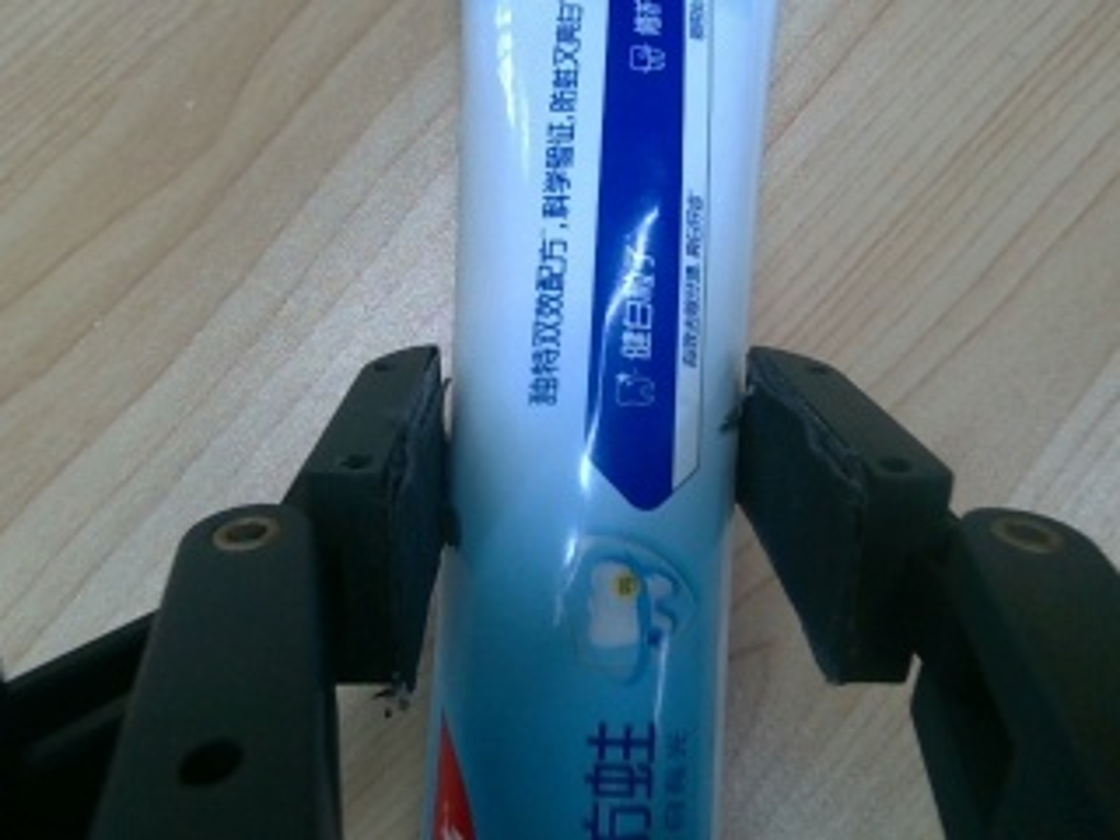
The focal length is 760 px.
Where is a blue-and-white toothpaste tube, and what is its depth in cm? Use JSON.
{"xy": [614, 85], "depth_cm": 8.8}
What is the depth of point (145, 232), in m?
0.125
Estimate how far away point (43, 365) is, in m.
0.122
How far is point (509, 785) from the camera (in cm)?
8.2
